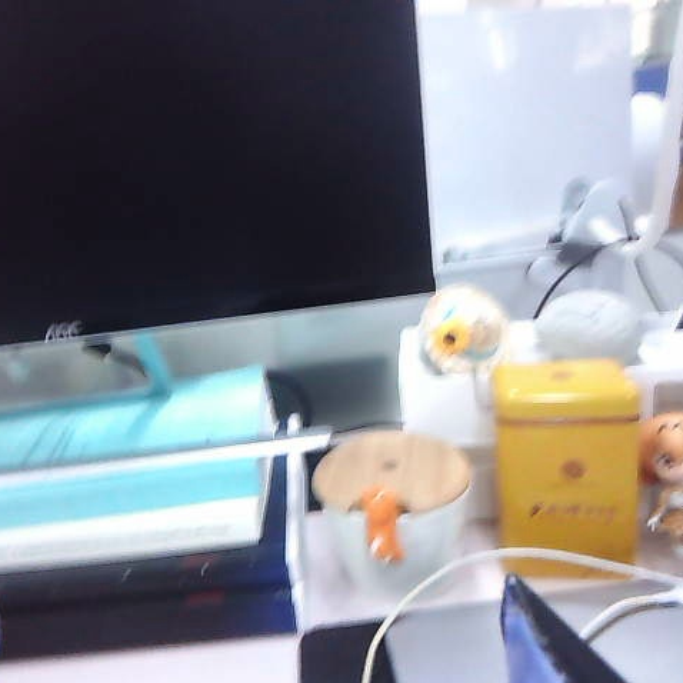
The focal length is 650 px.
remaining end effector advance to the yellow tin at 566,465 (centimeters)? Roughly 24.5 centimetres.
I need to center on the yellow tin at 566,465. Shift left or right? Right.
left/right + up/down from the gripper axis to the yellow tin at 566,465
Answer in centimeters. Right 16.1 centimetres, down 19.5 centimetres.
